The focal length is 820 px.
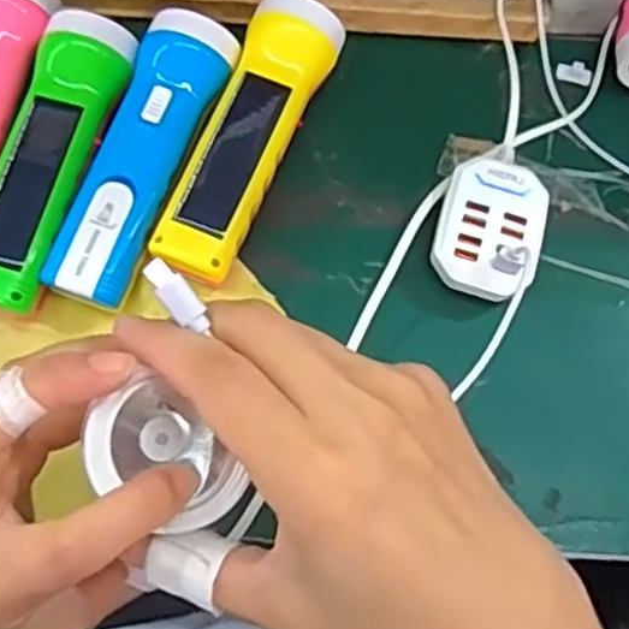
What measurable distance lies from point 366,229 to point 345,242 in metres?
0.01

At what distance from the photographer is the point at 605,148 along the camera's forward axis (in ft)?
1.55

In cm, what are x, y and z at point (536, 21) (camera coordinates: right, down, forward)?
(13.2, -17.3, 46.9)

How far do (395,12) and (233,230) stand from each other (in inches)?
6.73

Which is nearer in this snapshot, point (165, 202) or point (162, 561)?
point (162, 561)

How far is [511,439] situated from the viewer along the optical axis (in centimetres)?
42.6

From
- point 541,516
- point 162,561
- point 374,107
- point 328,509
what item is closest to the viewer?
point 328,509

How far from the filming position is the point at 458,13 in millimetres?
464

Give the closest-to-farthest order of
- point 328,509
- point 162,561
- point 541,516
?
point 328,509
point 162,561
point 541,516

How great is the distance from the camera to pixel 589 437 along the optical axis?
427 mm

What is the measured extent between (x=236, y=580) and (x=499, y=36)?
1.162ft

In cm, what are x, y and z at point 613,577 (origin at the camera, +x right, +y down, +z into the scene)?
(18.9, 16.4, 55.1)

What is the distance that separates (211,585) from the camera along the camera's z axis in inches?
9.66

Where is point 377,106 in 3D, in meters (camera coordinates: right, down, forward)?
(0.037, -0.124, 0.476)

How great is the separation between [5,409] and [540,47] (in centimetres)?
37.9

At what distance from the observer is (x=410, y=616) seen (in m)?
0.23

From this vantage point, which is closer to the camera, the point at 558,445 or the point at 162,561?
the point at 162,561

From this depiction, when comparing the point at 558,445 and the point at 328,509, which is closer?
the point at 328,509

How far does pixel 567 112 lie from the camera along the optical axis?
0.47m

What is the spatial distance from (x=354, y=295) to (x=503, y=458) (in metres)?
0.11

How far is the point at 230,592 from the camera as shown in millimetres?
245

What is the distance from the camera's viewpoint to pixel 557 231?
17.83 inches

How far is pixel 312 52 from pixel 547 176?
0.15 meters
